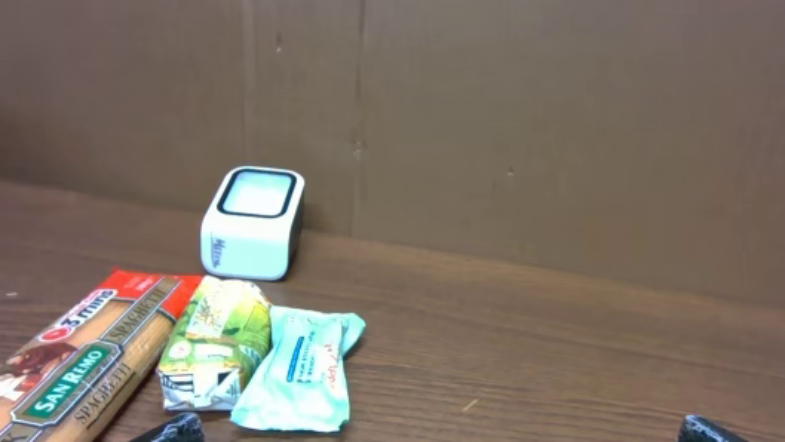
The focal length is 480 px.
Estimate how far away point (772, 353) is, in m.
0.510
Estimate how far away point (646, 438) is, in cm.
36.8
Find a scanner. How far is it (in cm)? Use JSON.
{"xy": [254, 223], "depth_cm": 49.2}
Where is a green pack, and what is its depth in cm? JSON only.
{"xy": [220, 344], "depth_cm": 34.2}
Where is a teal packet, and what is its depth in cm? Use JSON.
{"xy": [301, 370], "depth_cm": 34.2}
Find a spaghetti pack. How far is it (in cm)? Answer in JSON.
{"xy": [73, 387], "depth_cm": 29.8}
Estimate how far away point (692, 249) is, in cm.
60.6
